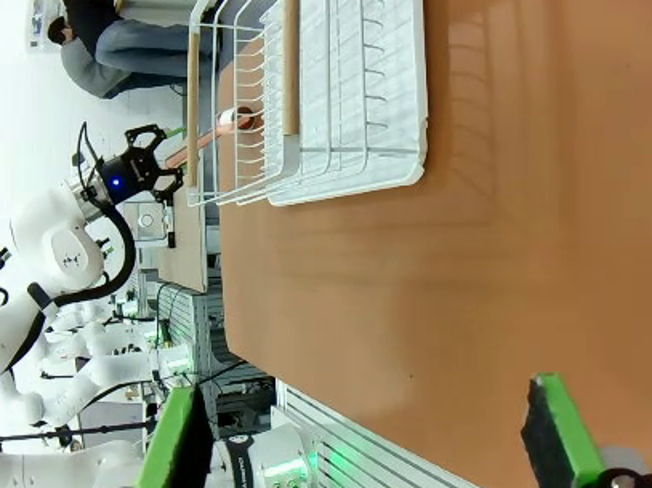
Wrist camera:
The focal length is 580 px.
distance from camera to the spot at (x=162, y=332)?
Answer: 246.2 centimeters
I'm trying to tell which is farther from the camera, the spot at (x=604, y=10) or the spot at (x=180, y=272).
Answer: the spot at (x=180, y=272)
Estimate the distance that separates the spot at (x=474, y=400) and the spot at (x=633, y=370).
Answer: 18.4 centimeters
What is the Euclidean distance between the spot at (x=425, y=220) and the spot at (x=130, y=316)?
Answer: 233.5 centimeters
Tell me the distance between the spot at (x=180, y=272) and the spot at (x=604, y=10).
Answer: 198.4 centimeters
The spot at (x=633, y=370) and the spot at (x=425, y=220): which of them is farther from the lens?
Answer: the spot at (x=425, y=220)
